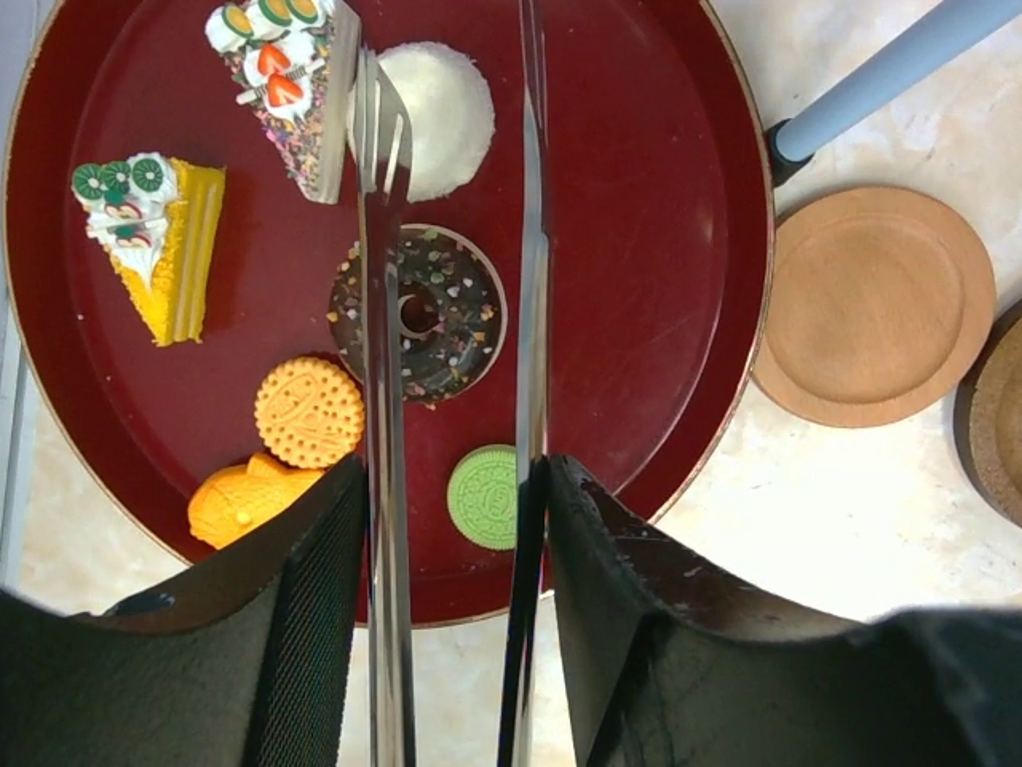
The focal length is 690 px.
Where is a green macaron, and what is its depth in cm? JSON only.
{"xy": [481, 491], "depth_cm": 28.7}
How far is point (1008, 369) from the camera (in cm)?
24.7
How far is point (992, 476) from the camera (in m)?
0.256
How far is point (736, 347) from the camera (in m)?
0.251
